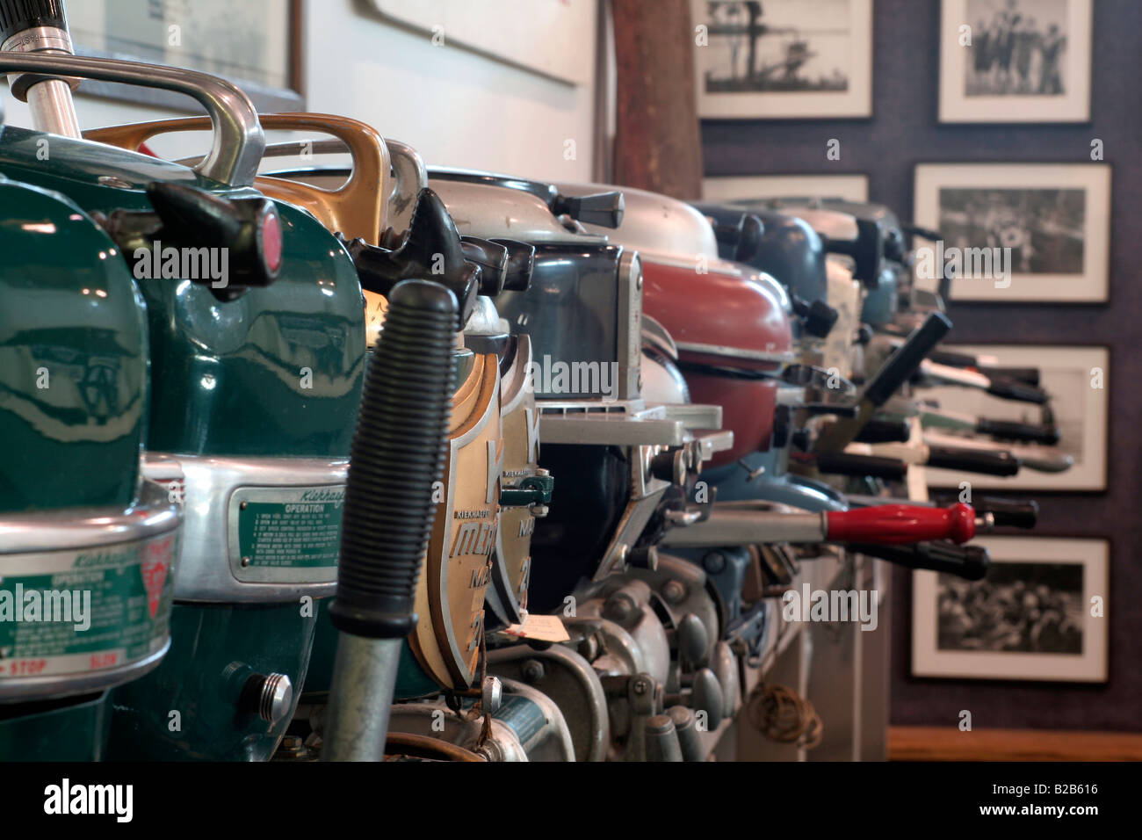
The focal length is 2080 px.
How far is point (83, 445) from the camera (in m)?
1.04
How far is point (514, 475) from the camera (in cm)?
141.4
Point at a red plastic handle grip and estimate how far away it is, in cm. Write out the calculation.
Position in the image: (901, 525)
Edge pixels: (828, 525), (974, 523)
Span in pixels = sqrt((974 - 828)**2 + (525 - 523)**2) = 146 px
Real span ~ 13.1 cm
Distance = focal length * real span / span in pixels = 2080 * 13.1 / 146 = 186.6 cm
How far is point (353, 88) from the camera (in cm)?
251.2
